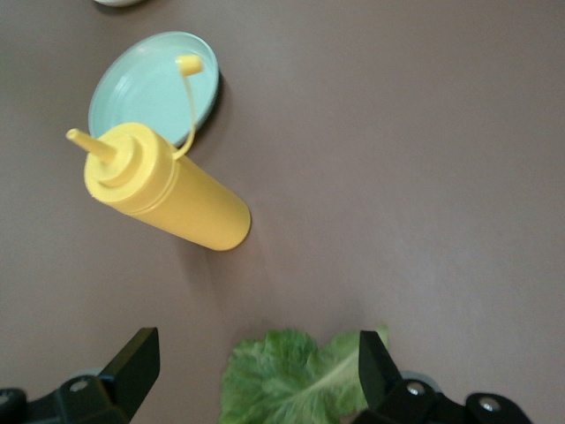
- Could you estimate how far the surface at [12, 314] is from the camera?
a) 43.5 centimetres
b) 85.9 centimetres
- a)
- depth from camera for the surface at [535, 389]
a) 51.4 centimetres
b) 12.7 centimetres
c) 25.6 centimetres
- c)
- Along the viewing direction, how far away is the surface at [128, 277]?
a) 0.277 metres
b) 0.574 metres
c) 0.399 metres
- c)
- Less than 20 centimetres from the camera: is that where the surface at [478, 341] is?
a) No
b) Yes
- a)
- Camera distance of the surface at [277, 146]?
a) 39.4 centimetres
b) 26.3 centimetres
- a)
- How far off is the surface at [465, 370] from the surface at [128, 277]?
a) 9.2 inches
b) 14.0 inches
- b)
